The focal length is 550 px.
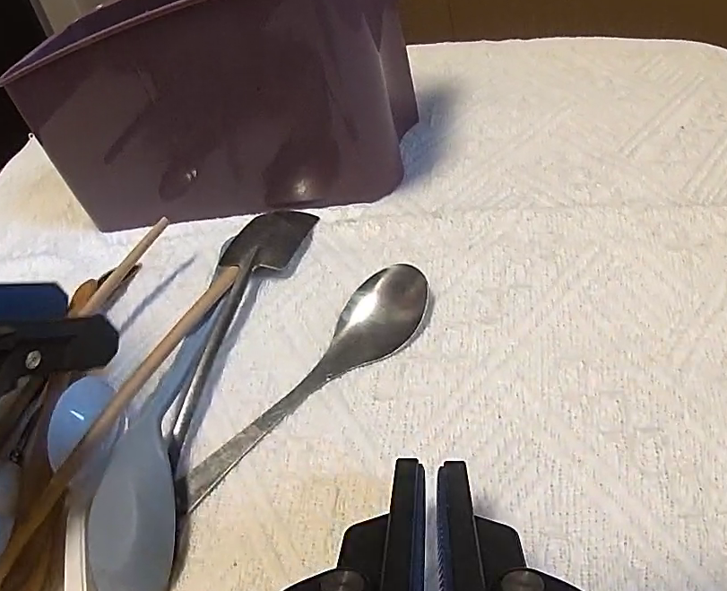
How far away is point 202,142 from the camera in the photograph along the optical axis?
8.81 inches

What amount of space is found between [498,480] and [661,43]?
11.37 inches

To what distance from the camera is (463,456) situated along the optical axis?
0.15 metres

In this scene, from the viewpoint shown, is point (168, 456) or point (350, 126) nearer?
point (168, 456)

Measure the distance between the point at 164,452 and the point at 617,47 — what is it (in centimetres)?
31.5

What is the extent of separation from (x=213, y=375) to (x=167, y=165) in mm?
106

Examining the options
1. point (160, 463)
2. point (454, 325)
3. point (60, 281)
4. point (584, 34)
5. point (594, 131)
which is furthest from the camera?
point (584, 34)

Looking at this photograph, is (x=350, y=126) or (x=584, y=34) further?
(x=584, y=34)

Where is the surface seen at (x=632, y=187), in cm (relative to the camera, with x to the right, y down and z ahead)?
(10.6, -4.5, 20.0)

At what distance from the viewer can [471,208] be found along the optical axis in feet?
0.70

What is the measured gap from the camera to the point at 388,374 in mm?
172

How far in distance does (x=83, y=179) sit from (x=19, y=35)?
2257mm

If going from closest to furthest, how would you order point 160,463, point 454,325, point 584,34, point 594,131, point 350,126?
point 160,463 → point 454,325 → point 350,126 → point 594,131 → point 584,34

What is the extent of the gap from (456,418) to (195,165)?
0.16 metres

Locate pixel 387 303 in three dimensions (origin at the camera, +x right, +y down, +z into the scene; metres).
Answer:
(0.008, 0.003, 0.180)

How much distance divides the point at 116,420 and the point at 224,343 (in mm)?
50

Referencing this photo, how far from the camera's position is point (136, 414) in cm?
18.7

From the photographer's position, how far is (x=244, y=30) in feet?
0.59

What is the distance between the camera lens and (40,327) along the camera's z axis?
0.15 meters

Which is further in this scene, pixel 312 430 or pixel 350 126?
pixel 350 126

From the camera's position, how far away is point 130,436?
0.537 ft

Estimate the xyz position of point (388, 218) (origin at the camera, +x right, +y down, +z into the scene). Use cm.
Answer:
(1.0, -3.1, 22.1)

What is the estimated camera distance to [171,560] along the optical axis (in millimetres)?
142
